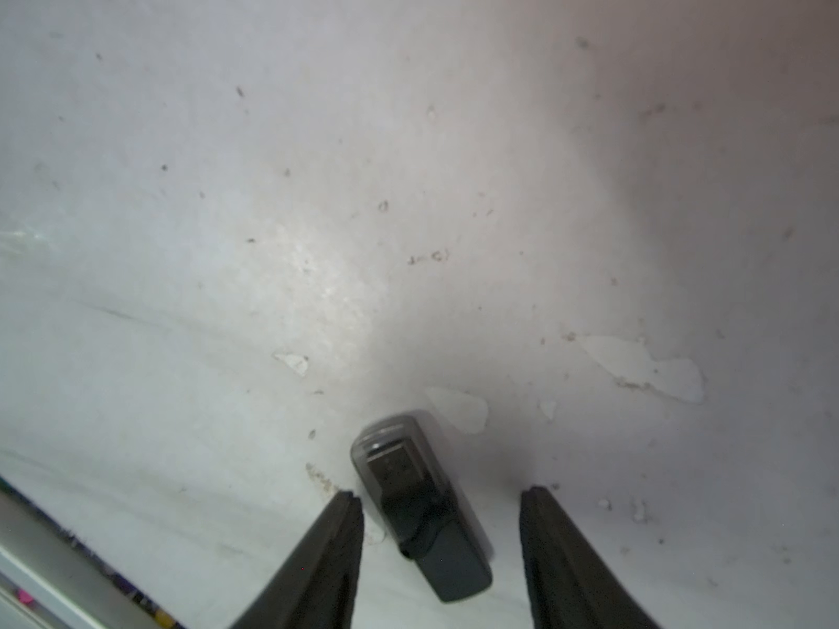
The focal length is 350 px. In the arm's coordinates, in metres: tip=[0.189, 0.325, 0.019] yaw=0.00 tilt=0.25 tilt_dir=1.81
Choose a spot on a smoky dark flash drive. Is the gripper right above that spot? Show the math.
Smoky dark flash drive: at (410, 490)
Spot straight below the gripper: (440, 509)
Gap right in the image ≈ -0.008 m
Gap up in the image ≈ 0.006 m
Image right, in the arm's axes = (cos(yaw), sin(yaw)) = (cos(0.00), sin(0.00)) = (1.000, 0.000)
Image up, in the arm's axes = (-sin(yaw), cos(yaw)) = (0.000, 1.000)
Move = gap right × image right + gap up × image up = -0.008 × (1.000, 0.000) + 0.006 × (0.000, 1.000) = (-0.008, 0.006) m
New position = tip + move = (0.189, 0.325) + (-0.008, 0.006) = (0.181, 0.331) m
Distance to move = √((-0.008)² + 0.006²) = 0.010 m
Lined up (within 0.02 m)? 0.010 < 0.02, so yes
